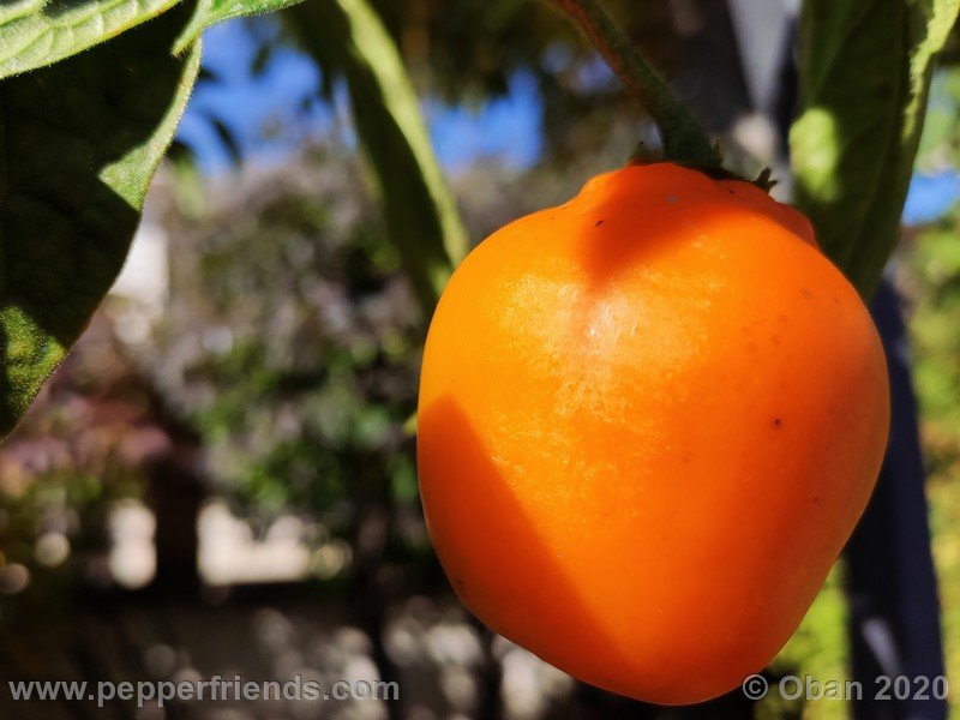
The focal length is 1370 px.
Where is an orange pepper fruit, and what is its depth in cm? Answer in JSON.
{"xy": [648, 432], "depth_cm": 11.3}
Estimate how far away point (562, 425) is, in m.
0.114
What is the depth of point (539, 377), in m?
0.116
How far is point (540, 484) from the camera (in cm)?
11.7
